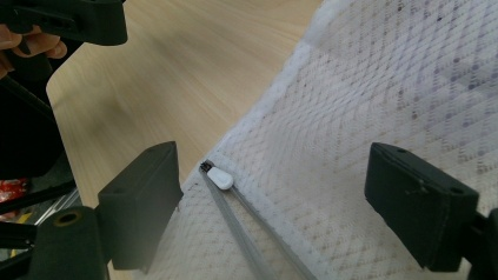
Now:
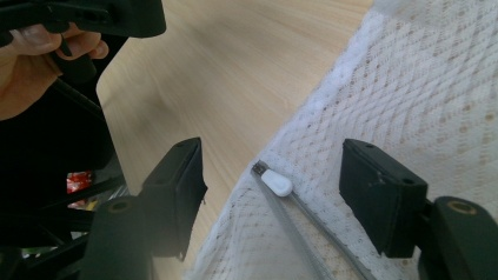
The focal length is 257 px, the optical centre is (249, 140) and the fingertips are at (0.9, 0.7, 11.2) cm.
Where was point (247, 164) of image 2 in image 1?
[196, 163]
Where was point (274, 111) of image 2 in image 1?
[223, 118]
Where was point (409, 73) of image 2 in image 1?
[325, 92]
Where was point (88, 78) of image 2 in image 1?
[42, 76]
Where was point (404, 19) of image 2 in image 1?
[324, 50]
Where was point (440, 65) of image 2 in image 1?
[345, 87]
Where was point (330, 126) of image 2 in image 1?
[267, 132]
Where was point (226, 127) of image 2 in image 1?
[179, 131]
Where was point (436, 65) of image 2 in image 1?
[342, 87]
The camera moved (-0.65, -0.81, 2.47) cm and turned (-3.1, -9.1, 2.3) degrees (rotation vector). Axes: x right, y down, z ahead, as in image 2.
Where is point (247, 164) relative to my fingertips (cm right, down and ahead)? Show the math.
Match in image 1: (196, 163)
Lens distortion: small
Corrected for the turn = (196, 163) rotated by (3.1, 9.1, -2.3) degrees = (238, 150)
Shift in y = 150 - 164 = -14 px
Pixels from centre = 150 - 140 = 10 px
Depth = (focal length * move down - pixels from centre * move ahead) / shift = (257 * (-0.81) - 10 * 2.47) / (-14) = (-208.17 - 24.7) / (-14) = -232.87 / (-14) = 16.6 cm
Right of the camera = (x - centre x) * depth / focal length = (247 - 249) * 16.6 / 257 = -0.1 cm
Down from the camera = (y - centre y) * depth / focal length = (164 - 140) * 16.6 / 257 = 1.6 cm
From the fingertips = (right, down, depth) - fingertips = (-0.1, 1.6, 16.6) - (0.9, 0.7, 11.2) = (-1.0, 0.9, 5.4) cm
Between the fingers? no
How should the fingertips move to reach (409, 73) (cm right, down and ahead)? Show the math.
Match in image 1: (325, 92)
Lens distortion: small
Corrected for the turn = (325, 92) rotated by (3.1, 9.1, -2.3) degrees = (371, 70)
Shift in x = 371 - 409 = -38 px
Pixels from centre = 371 - 249 = 122 px
Depth = (focal length * move right - pixels from centre * move ahead) / shift = (257 * (-0.65) - 122 * 2.47) / (-38) = (-167.05 - 301.34) / (-38) = -468.39 / (-38) = 12.3 cm
Right of the camera = (x - centre x) * depth / focal length = (409 - 249) * 12.3 / 257 = 7.7 cm
Down from the camera = (y - centre y) * depth / focal length = (73 - 140) * 12.3 / 257 = -3.2 cm
From the fingertips = (right, down, depth) - fingertips = (7.7, -3.2, 12.3) - (0.9, 0.7, 11.2) = (6.8, -3.9, 1.1) cm
Between the fingers? no
